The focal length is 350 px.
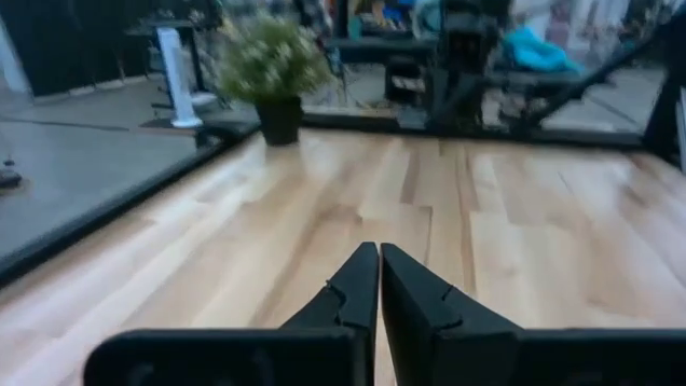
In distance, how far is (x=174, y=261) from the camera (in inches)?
12.79

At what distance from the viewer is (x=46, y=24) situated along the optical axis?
3402mm

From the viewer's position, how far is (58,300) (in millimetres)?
282

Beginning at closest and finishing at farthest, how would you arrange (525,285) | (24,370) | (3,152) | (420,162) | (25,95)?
(24,370)
(525,285)
(420,162)
(3,152)
(25,95)

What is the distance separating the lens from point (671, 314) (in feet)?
0.851

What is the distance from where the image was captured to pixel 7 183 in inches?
84.54

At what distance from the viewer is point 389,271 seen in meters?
0.085

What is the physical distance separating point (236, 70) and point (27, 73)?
4.255m

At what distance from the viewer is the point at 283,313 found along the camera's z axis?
0.268 meters

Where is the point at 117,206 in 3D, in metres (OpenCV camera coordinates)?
(-0.257, 0.015, 0.397)

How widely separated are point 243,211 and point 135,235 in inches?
4.39

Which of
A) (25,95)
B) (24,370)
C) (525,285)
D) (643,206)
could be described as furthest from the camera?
(25,95)

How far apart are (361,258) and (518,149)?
545 mm

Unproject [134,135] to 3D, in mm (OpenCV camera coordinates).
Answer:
(-1755, -484, 2934)

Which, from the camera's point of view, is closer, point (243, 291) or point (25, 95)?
point (243, 291)

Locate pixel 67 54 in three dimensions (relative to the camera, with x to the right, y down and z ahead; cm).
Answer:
(-280.2, -140.9, 354.9)

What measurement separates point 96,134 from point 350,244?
3386 millimetres

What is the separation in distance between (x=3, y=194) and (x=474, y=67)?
266.6 centimetres

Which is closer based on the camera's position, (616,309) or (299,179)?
(616,309)

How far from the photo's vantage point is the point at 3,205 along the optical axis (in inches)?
75.30

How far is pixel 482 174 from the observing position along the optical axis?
0.478m

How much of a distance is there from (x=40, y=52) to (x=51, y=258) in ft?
14.320

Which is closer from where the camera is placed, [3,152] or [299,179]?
[299,179]
